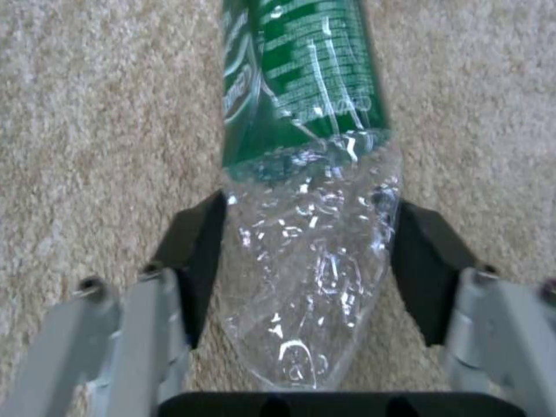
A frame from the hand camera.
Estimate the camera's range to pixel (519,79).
approximately 15.2 centimeters
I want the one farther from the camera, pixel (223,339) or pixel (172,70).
pixel (172,70)
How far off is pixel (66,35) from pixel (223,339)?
approximately 16.3 centimeters
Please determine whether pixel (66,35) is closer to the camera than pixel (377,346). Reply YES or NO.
NO
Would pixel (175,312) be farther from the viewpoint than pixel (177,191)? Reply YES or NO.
NO
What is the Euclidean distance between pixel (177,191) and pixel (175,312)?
approximately 7.6 centimeters
